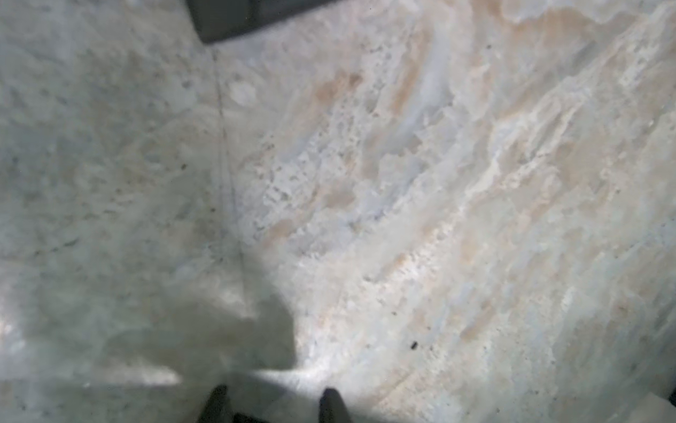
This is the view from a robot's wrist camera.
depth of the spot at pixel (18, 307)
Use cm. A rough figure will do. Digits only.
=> 6
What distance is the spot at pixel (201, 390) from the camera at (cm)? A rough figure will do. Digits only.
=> 9
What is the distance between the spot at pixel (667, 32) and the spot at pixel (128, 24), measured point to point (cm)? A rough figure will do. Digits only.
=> 17
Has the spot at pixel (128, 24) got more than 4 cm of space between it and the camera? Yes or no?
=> yes
